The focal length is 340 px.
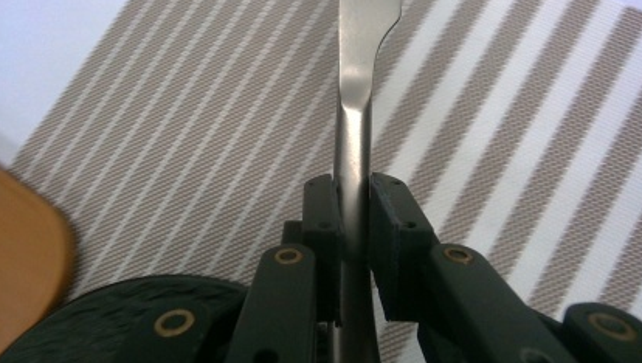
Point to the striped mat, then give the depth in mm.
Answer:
(520, 137), 153 mm

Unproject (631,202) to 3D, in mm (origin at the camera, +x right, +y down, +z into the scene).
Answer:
(134, 9, 144)

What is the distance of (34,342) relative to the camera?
136 millimetres

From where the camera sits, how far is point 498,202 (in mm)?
149

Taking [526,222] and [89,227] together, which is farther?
[89,227]

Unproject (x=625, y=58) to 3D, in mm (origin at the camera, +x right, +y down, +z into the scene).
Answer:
(140, -57, 155)

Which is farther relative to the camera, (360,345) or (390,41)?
(390,41)

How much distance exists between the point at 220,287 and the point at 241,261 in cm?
3.4

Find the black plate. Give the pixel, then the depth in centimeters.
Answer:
(109, 323), 13.7 centimeters

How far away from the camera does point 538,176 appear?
14.9 centimetres

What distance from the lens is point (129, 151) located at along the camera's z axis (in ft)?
0.564

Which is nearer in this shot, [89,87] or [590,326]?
[590,326]

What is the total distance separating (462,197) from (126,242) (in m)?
0.161

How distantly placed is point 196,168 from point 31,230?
8.8 cm

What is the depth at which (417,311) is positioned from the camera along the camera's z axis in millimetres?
78

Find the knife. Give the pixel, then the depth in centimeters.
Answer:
[357,98], 11.5 centimeters

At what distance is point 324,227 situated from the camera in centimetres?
7.9

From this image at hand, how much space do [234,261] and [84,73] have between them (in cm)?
13.3

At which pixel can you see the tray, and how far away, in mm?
(24,253), 166 mm

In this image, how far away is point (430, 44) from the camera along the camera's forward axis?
0.540ft

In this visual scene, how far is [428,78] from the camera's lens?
6.37 inches
